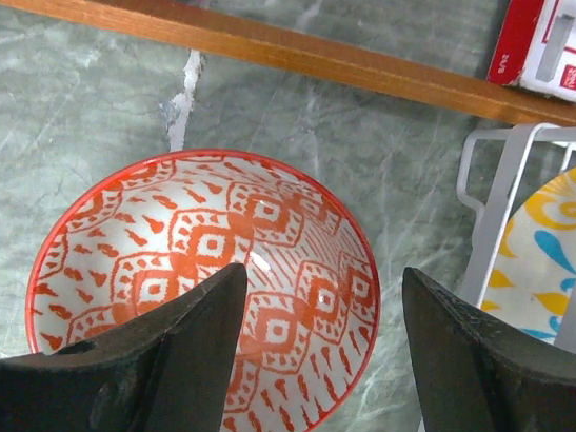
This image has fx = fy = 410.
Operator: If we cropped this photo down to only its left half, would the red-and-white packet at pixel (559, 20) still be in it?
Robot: No
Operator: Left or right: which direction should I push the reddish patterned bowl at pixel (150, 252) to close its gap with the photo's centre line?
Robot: Right
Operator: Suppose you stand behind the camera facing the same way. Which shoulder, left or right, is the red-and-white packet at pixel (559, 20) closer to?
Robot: Right
